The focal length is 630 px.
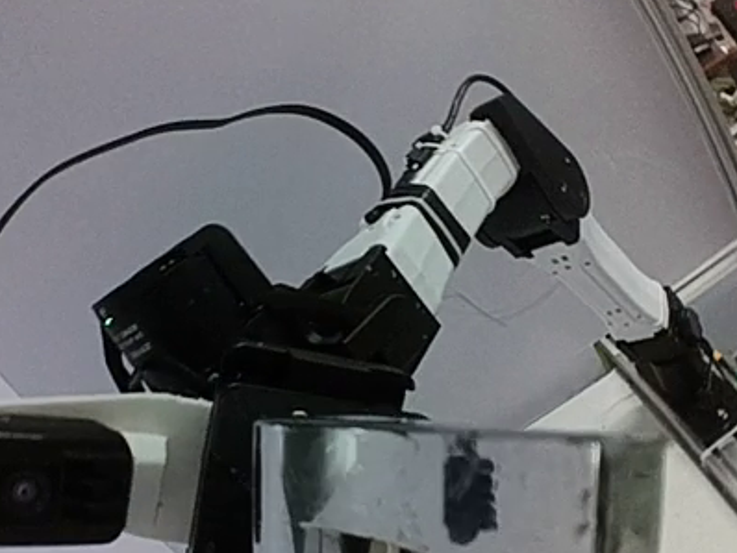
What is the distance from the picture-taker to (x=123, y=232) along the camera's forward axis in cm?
79.0

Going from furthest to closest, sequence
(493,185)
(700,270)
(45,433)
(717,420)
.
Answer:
(700,270), (717,420), (493,185), (45,433)

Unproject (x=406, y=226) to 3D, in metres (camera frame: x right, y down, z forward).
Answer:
(0.021, -0.028, 0.356)

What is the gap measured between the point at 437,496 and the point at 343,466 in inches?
0.52

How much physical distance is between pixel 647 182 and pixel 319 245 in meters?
0.456

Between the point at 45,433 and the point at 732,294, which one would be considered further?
the point at 732,294

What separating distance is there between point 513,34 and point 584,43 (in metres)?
0.095

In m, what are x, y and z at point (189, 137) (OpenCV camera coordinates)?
(-0.223, -0.176, 0.759)

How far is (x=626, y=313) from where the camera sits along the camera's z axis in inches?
23.81

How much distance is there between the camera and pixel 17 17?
2.261 feet

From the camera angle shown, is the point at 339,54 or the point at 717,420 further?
the point at 339,54

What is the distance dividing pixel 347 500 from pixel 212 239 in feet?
0.726

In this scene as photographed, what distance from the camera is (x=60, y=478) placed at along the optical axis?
0.154m

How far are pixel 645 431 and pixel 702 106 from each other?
1.456 feet

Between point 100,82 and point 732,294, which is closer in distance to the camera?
point 100,82

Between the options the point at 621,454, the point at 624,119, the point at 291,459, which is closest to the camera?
the point at 621,454

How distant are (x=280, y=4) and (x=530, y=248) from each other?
1.415 feet

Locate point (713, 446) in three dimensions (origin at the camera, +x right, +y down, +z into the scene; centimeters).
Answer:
(37.7, 17.9, 59.8)

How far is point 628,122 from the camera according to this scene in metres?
0.781

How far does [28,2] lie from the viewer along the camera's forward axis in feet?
2.246

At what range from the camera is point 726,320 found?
2.476 ft

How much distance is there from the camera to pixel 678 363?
0.663 metres

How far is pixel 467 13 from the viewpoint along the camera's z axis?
2.394 ft
